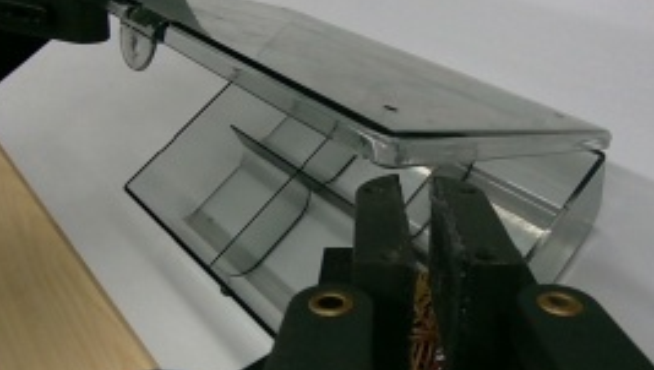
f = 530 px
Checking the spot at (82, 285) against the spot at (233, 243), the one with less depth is the spot at (233, 243).
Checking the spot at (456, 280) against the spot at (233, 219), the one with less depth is the spot at (456, 280).
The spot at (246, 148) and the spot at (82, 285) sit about 5.5 inches from each other.
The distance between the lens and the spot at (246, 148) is 12.1 inches.
